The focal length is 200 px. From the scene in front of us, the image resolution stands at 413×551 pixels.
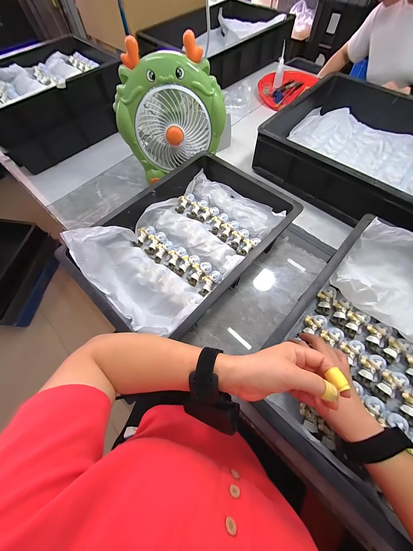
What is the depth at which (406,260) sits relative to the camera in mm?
405

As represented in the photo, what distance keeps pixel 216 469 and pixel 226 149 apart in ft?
2.566

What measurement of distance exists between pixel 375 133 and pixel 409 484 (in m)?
0.820

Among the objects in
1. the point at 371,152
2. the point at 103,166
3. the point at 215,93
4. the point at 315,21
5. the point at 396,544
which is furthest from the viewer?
the point at 315,21

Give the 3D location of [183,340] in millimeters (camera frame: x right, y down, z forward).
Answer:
(-46, 132, 399)

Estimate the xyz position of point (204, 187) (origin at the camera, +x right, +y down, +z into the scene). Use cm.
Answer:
(-0.5, -23.3, 52.0)

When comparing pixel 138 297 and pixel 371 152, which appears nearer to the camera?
pixel 138 297

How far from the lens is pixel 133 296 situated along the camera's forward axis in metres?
0.425

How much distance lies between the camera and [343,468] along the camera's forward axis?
26.8 cm

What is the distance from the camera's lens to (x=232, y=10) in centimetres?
90.4

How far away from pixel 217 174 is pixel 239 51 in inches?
24.21

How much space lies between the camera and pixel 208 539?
16.9 cm

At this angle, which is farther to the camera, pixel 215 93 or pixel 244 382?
pixel 215 93

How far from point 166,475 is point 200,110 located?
0.632m

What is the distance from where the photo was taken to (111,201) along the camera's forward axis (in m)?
0.584

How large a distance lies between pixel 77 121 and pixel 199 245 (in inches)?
21.54

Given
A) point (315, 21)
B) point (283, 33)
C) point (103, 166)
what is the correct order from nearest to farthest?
point (103, 166), point (283, 33), point (315, 21)

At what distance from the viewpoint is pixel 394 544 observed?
0.212 meters

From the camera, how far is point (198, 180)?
53.1 centimetres

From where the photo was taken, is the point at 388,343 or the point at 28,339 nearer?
the point at 388,343

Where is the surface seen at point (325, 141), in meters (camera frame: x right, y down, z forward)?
(0.366, -0.412, 0.605)

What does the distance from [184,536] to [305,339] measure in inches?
11.63

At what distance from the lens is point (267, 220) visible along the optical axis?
0.475 metres
